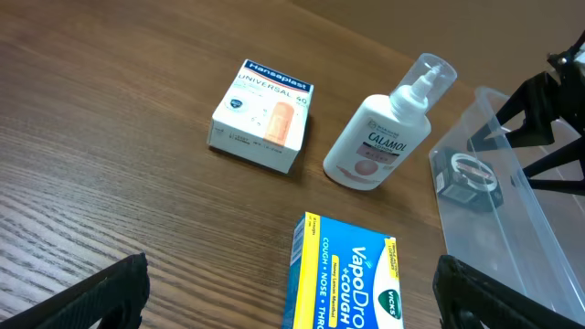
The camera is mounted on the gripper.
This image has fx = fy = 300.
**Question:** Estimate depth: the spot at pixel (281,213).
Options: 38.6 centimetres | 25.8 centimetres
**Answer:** 25.8 centimetres

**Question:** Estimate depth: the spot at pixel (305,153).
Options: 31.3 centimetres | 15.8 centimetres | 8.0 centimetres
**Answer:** 31.3 centimetres

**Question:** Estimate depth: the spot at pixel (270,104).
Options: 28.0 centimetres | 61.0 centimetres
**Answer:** 28.0 centimetres

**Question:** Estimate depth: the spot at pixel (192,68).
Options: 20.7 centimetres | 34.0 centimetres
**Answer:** 34.0 centimetres

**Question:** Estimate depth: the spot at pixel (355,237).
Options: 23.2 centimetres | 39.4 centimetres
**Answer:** 23.2 centimetres

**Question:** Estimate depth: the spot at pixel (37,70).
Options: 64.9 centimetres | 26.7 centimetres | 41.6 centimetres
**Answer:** 26.7 centimetres

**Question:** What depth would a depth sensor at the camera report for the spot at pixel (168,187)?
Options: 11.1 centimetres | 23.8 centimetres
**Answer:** 23.8 centimetres

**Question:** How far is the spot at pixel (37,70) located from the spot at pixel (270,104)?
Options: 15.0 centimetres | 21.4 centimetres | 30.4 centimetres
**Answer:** 21.4 centimetres

